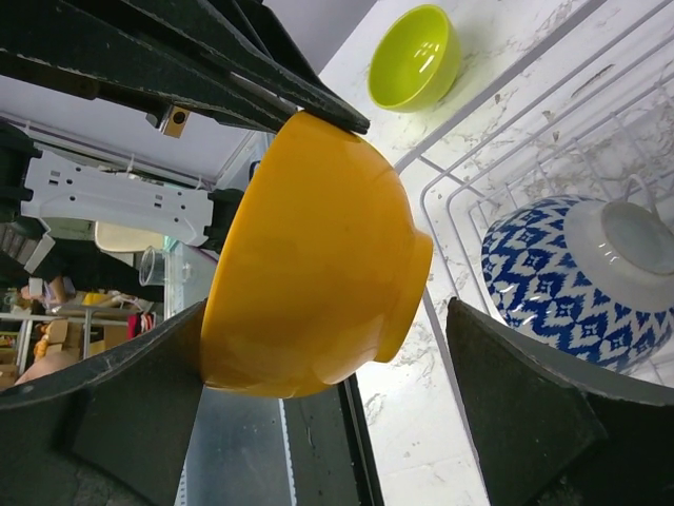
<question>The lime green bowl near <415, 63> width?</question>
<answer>~4.3 in.</answer>
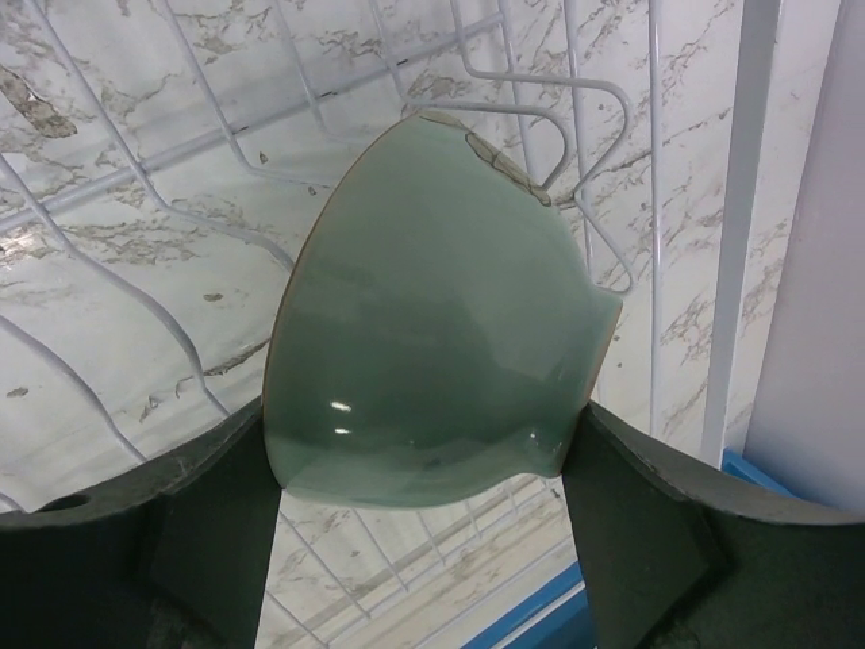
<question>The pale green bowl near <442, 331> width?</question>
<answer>~2.9 in.</answer>
